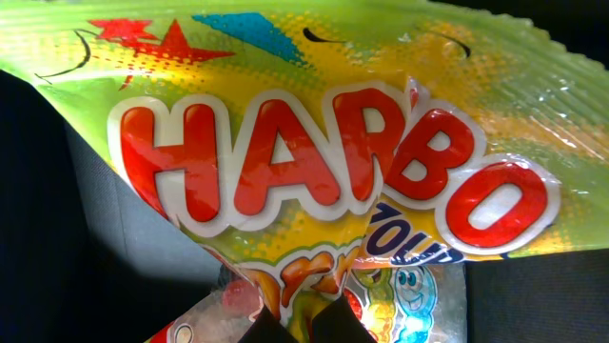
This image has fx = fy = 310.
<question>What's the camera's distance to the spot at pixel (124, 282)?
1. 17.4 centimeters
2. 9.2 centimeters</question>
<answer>1. 17.4 centimeters</answer>
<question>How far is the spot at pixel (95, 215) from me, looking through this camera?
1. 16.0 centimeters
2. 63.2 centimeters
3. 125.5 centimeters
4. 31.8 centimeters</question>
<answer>1. 16.0 centimeters</answer>
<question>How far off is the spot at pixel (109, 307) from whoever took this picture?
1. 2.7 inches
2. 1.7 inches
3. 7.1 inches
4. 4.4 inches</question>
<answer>3. 7.1 inches</answer>
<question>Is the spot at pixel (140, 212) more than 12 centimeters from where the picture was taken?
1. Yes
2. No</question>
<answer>1. Yes</answer>
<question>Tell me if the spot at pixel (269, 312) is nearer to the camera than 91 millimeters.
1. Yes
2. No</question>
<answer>1. Yes</answer>
